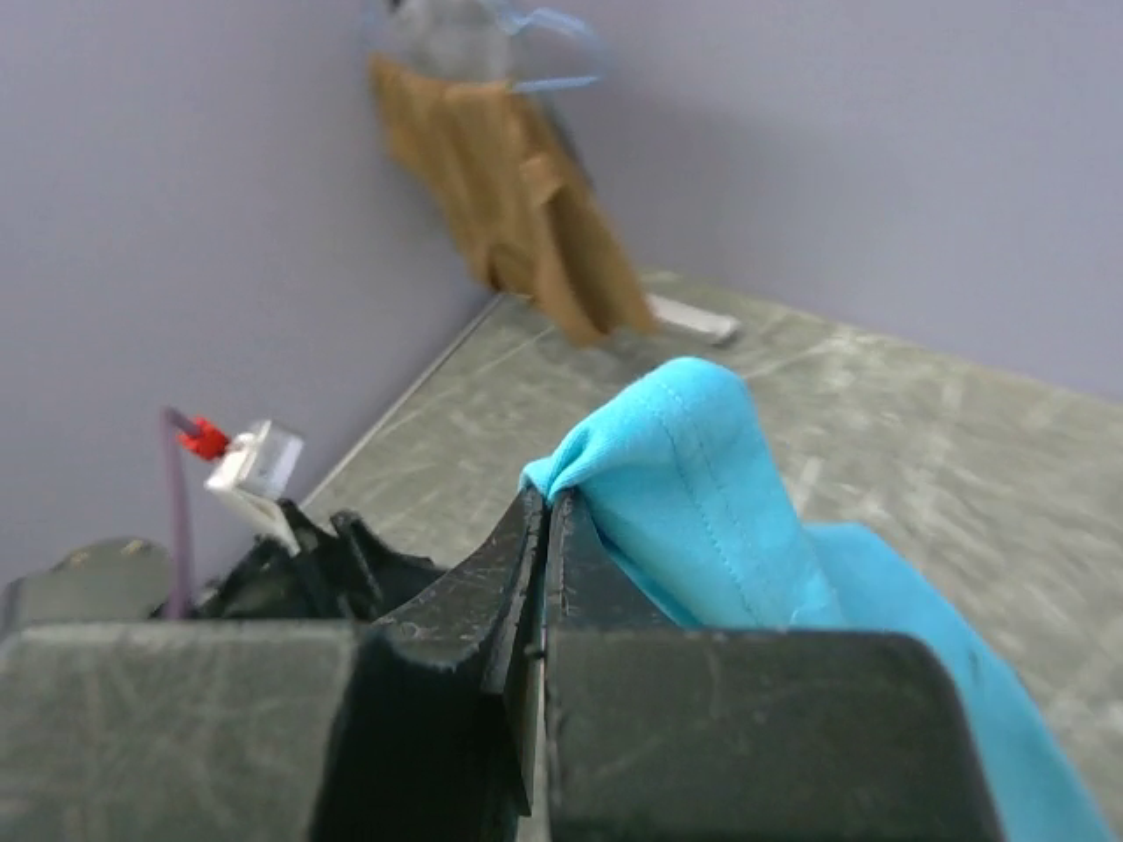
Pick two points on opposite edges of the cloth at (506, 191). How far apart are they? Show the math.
True size ≈ 27.6 cm
Edges: (429, 77), (604, 336)
Size in pixels = √((604 − 429)² + (336 − 77)²) = 313 px
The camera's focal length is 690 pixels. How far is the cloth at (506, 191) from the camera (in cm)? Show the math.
Distance from the camera = focal length × true size / size in pixels = 690 × 27.6 / 313 = 60.8 cm
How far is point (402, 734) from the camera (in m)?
0.042
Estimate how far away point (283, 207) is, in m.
0.688
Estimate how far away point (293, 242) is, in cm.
71.2
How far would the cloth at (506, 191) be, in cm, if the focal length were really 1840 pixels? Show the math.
Distance from the camera = focal length × true size / size in pixels = 1840 × 27.6 / 313 = 162.2 cm
